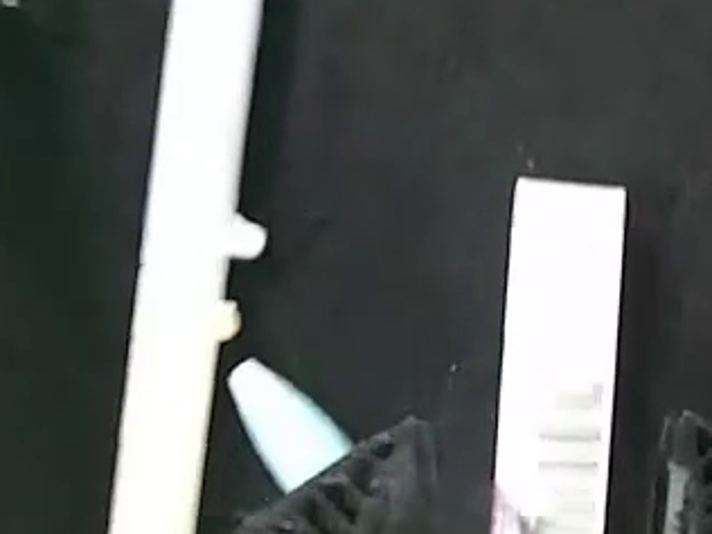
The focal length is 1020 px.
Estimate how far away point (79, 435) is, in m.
0.168
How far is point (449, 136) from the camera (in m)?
0.164
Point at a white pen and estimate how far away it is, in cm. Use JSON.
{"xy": [194, 226], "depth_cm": 15.8}
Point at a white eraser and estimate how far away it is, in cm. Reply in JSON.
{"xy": [559, 361], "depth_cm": 15.6}
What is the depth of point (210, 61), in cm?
15.7
